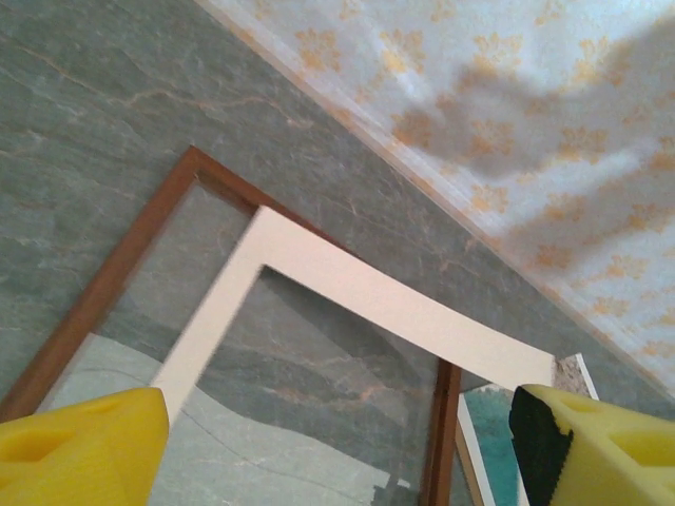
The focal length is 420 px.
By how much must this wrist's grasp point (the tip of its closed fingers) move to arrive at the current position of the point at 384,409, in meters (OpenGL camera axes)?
(0.046, -0.106, -0.281)

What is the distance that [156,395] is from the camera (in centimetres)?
9.1

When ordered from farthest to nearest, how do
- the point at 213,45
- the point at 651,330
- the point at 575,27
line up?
the point at 651,330, the point at 213,45, the point at 575,27

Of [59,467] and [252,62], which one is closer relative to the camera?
[59,467]

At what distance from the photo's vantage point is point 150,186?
1.076 feet

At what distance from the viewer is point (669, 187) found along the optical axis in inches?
18.25

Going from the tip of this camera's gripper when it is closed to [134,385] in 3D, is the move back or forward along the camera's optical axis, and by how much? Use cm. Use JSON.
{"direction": "forward", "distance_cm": 17.7}

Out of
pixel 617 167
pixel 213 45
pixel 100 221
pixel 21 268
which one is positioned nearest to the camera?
pixel 21 268

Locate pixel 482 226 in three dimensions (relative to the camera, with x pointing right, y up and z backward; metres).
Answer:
(0.209, 0.039, -0.576)

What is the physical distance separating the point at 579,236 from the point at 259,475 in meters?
0.496

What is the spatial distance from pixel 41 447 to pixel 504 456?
0.469m

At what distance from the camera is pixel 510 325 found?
0.535 metres

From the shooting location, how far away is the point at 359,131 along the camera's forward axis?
0.503 meters

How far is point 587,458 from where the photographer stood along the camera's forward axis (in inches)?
2.56

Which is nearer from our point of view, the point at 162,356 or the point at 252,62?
the point at 162,356

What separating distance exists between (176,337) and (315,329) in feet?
0.391

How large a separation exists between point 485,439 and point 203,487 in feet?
0.969

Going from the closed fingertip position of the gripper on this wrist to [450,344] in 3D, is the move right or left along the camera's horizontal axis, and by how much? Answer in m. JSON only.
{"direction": "right", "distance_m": 0.102}

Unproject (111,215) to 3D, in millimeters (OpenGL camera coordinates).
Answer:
(-162, 28, -302)

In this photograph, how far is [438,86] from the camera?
451 millimetres

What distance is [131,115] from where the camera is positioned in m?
0.341

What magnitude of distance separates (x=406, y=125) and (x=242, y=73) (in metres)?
0.199

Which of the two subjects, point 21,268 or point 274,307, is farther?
point 274,307

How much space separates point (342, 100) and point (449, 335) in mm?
299

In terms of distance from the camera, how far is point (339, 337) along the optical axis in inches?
14.82

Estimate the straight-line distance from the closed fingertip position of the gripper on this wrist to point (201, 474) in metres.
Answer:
0.229

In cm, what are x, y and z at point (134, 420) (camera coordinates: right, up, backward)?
(-4.0, -3.3, -8.2)
